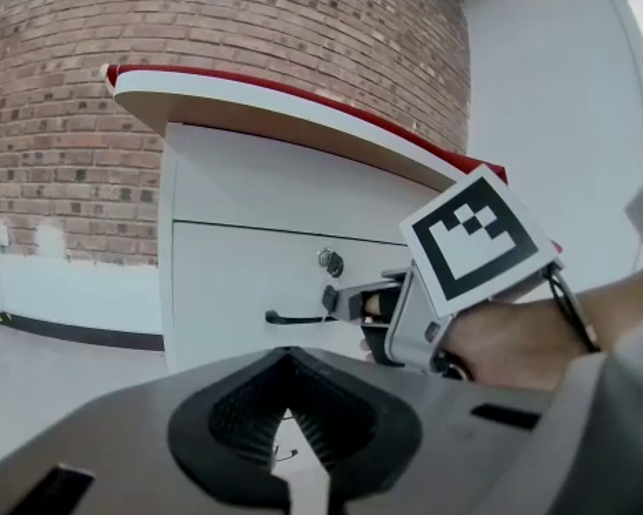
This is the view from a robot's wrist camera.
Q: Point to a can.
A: not in view
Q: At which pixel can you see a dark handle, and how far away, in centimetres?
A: (299, 318), 21.9 centimetres
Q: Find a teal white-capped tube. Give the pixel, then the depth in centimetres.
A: no teal white-capped tube in view
